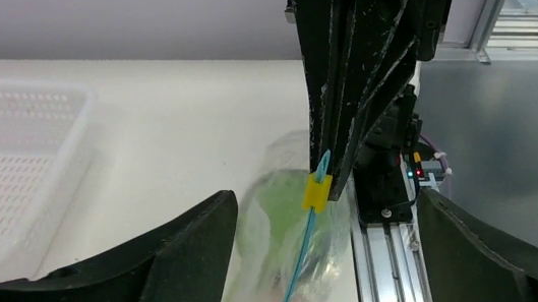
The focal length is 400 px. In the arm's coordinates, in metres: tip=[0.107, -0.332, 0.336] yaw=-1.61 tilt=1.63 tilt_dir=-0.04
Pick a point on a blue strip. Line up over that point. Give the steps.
Blue strip: pixel (320, 173)
Spot straight below the gripper: (324, 215)
Gap right in the image ≈ -0.003 m
Gap up in the image ≈ 0.013 m
Image right, in the arm's axes = (cos(yaw), sin(yaw)) = (cos(-1.61), sin(-1.61)) = (-0.039, -0.999)
Image up, in the arm's axes = (-sin(yaw), cos(yaw)) = (0.999, -0.039)
Move = gap right × image right + gap up × image up = -0.003 × (-0.039, -0.999) + 0.013 × (0.999, -0.039) = (0.013, 0.002) m
New position = tip + move = (0.107, -0.332) + (0.013, 0.002) = (0.120, -0.330) m
Length of the move = √(0.013² + 0.002²) = 0.013 m
Lined up before moving (within 0.02 m)? 0.013 < 0.02, so yes
